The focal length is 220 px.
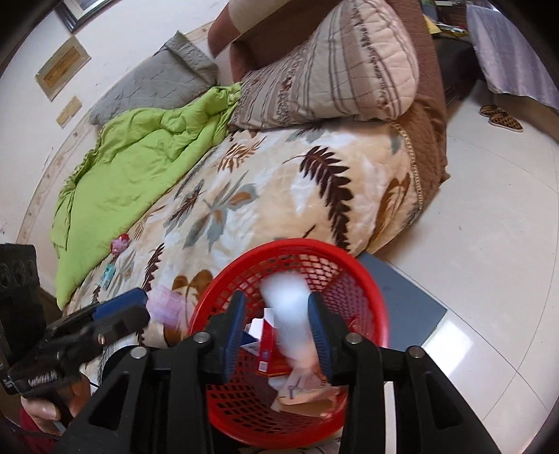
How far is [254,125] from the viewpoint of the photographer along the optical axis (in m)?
0.533

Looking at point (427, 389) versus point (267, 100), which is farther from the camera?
point (267, 100)

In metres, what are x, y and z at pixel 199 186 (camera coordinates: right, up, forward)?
(-0.193, 0.140, 0.507)

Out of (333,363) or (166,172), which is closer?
(333,363)

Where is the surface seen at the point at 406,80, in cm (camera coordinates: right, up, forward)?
(20.4, 25.1, 21.5)

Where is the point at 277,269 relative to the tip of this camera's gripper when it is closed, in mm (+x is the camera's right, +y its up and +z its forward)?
(1, 3, 123)

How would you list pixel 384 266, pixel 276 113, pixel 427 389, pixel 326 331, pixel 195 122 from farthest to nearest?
pixel 195 122
pixel 276 113
pixel 384 266
pixel 326 331
pixel 427 389

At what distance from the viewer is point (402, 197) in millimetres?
335

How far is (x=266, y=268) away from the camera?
253 mm

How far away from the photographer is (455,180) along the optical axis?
1.961 feet

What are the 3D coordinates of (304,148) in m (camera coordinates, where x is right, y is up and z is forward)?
(0.049, 0.160, 0.342)

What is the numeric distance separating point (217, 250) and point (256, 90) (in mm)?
534

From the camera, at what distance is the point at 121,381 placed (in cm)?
4.6

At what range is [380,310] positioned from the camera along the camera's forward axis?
14.3 cm

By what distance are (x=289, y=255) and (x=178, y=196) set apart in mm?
451

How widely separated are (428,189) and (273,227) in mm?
353

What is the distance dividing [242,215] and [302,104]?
255 millimetres

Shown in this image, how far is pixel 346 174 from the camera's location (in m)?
0.278

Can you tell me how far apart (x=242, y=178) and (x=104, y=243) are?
0.654 metres

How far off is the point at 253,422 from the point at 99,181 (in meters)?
1.016

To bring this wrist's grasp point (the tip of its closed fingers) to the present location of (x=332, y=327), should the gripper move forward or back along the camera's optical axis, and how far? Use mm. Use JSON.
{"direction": "back", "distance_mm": 47}

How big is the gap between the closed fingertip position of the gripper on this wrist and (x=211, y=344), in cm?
6.4

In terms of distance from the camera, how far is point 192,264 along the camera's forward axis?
0.307m

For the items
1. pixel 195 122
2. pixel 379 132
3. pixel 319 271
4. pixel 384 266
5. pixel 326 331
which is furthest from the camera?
pixel 195 122

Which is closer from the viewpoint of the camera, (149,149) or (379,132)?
(379,132)

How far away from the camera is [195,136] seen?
648 mm

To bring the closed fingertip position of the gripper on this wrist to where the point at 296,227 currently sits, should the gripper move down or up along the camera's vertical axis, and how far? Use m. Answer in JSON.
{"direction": "up", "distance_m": 0.055}
